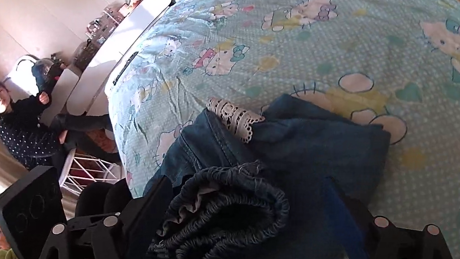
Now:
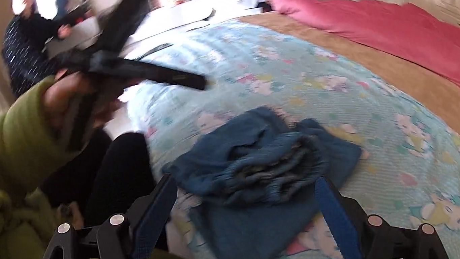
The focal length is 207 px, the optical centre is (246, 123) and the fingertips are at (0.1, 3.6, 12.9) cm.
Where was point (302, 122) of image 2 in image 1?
[272, 107]
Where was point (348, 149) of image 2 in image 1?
[358, 142]
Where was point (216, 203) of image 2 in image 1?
out of view
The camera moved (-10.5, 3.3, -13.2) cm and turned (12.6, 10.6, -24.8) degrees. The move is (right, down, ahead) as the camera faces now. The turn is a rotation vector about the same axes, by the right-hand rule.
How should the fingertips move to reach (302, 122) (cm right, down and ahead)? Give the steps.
In image 1: (272, 107)
Lens distortion: small
Corrected for the turn = (272, 107) rotated by (-12.6, -10.6, 24.8) degrees = (229, 156)
Parallax in x = 229 − 302 = -73 px
Pixels from centre = 229 − 246 = -17 px
Depth = (focal length × move right − pixels from centre × move ahead) ÷ parallax = (207 × (-10.5) − (-17) × (-13.2)) ÷ (-73) = (-2173.5 − 224.4) ÷ (-73) = -2397.9 ÷ (-73) = 32.8 cm
Right of the camera ≈ 9.2 cm
Down from the camera ≈ -0.3 cm
Offset = (right, down, depth) − fingertips = (9.2, -0.3, 32.8) − (0.1, 3.6, 12.9) = (9.1, -3.9, 19.9) cm
If I closed now, would that point be between the fingertips? no
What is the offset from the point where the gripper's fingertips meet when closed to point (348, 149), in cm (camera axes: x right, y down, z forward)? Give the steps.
In image 1: (358, 142)
Lens distortion: significant, but it mostly cancels in the depth
Corrected for the turn = (358, 142) rotated by (-12.6, -10.6, 24.8) degrees = (292, 223)
Parallax in y = 223 − 149 = 74 px
Pixels from centre = 223 − 123 = 100 px
Depth = (focal length × move down − pixels from centre × move ahead) ÷ parallax = (207 × 3.3 − 100 × (-13.2)) ÷ 74 = (683.1 − (-1320)) ÷ 74 = 2003.1 ÷ 74 = 27.1 cm
Right of the camera ≈ 14.9 cm
Down from the camera ≈ 3.6 cm
Offset = (right, down, depth) − fingertips = (14.9, 3.6, 27.1) − (0.1, 3.6, 12.9) = (14.8, 0.0, 14.2) cm
If I closed now, would that point be between the fingertips? no
